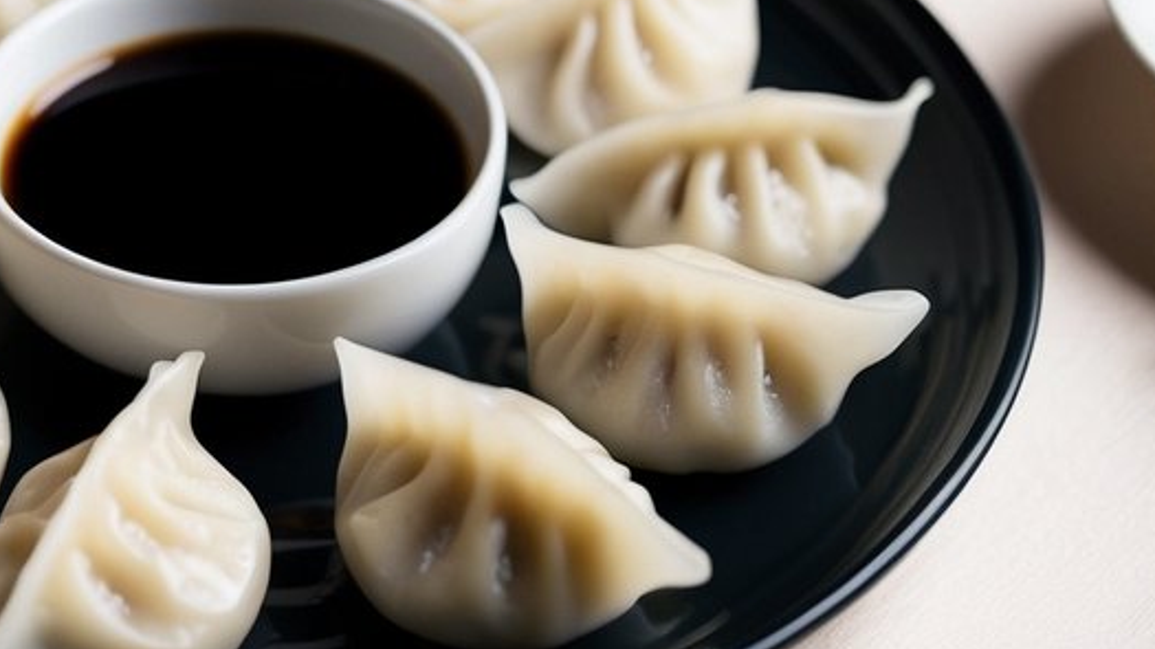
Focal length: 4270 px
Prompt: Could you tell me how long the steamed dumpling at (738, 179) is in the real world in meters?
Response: about 0.071m

